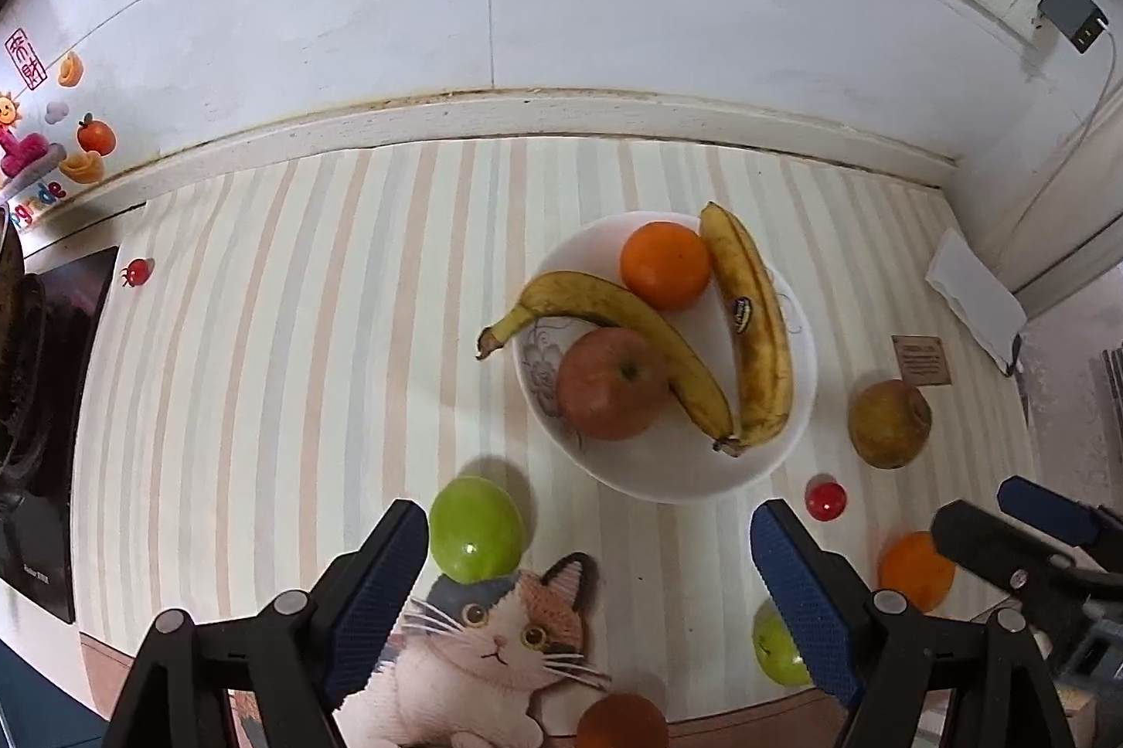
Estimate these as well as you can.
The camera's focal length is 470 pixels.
required jaw opening for the brownish fruit seen at 611,377 - 6 centimeters.
lens-to-cherry tomato seen at 825,499 distance - 28 centimeters.
line length the cherry tomato seen at 825,499 to the green apple seen at 474,517 - 22 centimeters.
